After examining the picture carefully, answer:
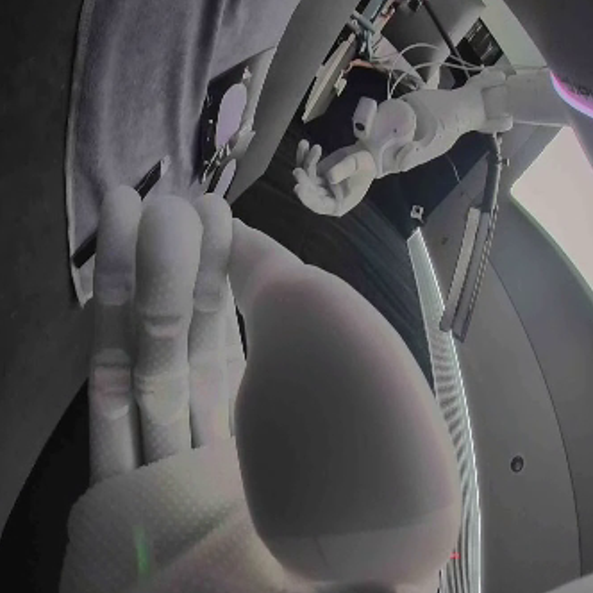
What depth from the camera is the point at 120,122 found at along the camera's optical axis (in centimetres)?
12.7

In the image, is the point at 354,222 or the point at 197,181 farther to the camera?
the point at 354,222

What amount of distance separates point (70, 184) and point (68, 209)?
17 millimetres

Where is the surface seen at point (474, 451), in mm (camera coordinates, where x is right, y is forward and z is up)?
(1098, 1119, -715)

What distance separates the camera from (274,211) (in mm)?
1373

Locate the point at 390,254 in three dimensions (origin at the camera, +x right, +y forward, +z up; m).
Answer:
(0.832, 2.048, 0.302)

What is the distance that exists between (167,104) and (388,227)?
2410 millimetres

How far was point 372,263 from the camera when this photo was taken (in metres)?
1.781

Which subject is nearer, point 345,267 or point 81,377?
point 81,377

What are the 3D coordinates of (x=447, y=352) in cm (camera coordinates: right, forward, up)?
(112.7, 158.2, -31.4)

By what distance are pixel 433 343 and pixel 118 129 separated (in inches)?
80.05

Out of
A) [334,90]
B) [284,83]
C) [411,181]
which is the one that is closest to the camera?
[284,83]

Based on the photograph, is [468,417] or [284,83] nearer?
[284,83]

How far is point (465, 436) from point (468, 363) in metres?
0.404

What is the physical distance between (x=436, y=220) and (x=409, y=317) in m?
1.056

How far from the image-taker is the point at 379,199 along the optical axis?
231.8cm

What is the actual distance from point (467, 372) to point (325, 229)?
49.52 inches

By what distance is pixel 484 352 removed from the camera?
1.341 m

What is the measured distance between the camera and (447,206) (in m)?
2.168

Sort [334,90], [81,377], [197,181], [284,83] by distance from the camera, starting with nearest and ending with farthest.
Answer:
[81,377] → [197,181] → [284,83] → [334,90]

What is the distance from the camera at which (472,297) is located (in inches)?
26.00

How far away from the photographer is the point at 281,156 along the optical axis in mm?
1730

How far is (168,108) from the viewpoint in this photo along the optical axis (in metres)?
0.169
